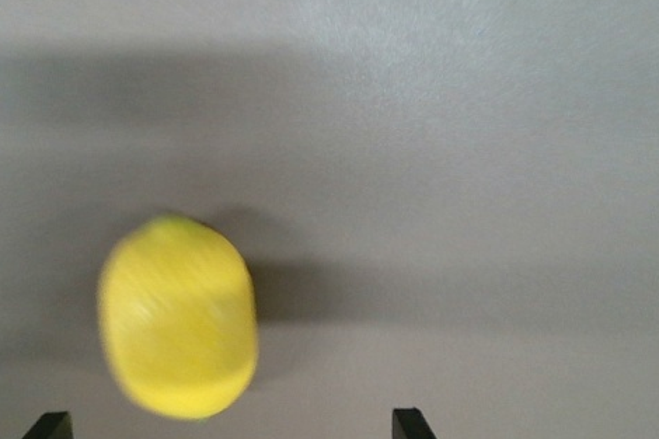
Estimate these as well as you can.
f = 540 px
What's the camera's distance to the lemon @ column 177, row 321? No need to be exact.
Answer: 0.20m
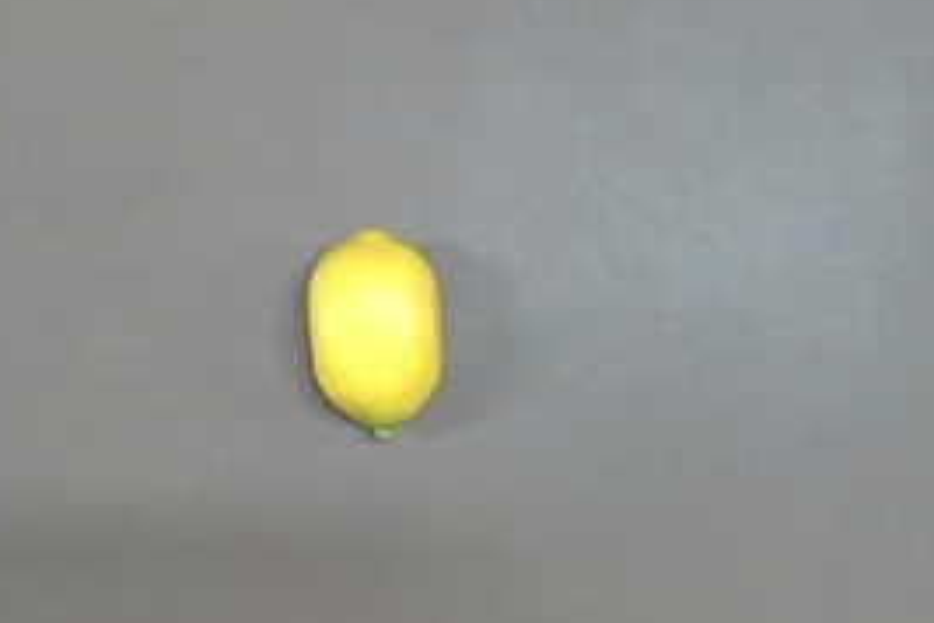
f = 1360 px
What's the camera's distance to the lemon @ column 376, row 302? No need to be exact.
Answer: 0.58m
